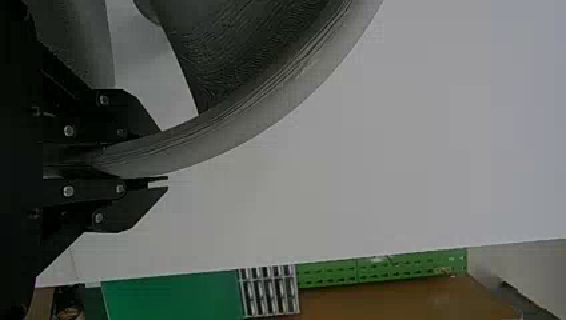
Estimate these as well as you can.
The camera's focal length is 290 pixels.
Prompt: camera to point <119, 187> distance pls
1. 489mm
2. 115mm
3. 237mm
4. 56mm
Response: 2.

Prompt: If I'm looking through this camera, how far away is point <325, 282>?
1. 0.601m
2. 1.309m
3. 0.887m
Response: 2.

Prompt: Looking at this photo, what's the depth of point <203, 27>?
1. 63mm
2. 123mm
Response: 2.

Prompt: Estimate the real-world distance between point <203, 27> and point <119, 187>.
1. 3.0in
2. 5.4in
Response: 1.

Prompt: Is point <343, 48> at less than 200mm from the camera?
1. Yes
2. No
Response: 1.

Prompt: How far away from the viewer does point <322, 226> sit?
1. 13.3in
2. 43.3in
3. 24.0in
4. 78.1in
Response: 1.

